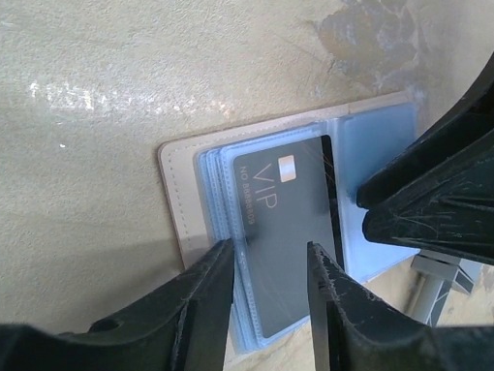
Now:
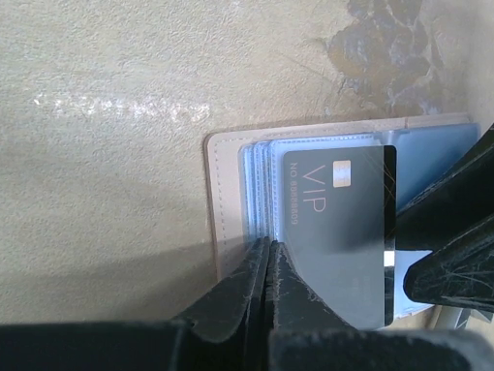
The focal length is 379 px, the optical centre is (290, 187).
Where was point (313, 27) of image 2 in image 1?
[305, 10]
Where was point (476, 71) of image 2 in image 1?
[461, 59]
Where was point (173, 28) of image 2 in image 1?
[177, 6]
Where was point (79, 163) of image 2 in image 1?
[93, 122]
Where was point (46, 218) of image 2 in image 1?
[62, 169]
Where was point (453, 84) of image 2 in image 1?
[439, 70]
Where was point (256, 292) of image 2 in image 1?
on the gripper
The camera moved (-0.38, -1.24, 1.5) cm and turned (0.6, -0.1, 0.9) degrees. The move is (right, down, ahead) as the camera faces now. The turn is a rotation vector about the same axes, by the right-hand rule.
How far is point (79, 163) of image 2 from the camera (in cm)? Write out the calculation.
In image 1: (93, 122)
Lens distortion: small
Corrected for the turn = (93, 122) rotated by (-0.6, 0.1, -0.9) degrees = (93, 129)
Parallax in y = 129 - 163 = -34 px
Pixels from centre = 129 - 187 = -58 px
Depth = (focal length × move down - pixels from centre × move ahead) / parallax = (379 × (-1.24) - (-58) × 1.5) / (-34) = (-469.96 - (-87)) / (-34) = -382.96 / (-34) = 11.3 cm
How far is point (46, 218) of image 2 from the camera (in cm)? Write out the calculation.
In image 1: (62, 169)
Lens distortion: small
Corrected for the turn = (62, 169) rotated by (-0.6, 0.1, -0.9) degrees = (63, 177)
Parallax in y = 177 - 218 = -41 px
Pixels from centre = 177 - 187 = -10 px
Depth = (focal length × move down - pixels from centre × move ahead) / parallax = (379 × (-1.24) - (-10) × 1.5) / (-41) = (-469.96 - (-15)) / (-41) = -454.96 / (-41) = 11.1 cm
